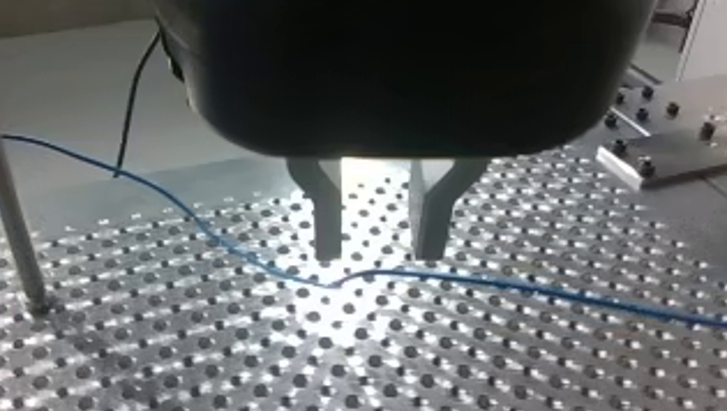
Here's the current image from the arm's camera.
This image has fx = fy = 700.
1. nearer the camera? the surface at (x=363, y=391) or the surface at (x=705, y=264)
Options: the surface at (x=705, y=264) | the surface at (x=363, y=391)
the surface at (x=363, y=391)
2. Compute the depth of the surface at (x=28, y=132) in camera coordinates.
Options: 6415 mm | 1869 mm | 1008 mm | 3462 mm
1869 mm
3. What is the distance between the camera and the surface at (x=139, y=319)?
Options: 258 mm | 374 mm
374 mm
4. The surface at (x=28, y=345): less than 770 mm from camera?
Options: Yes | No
Yes
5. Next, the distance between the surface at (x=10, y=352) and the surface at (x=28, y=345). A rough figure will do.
9 mm
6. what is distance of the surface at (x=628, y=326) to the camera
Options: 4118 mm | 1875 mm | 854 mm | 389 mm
389 mm
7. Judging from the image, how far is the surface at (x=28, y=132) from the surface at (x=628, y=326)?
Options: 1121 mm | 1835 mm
1835 mm
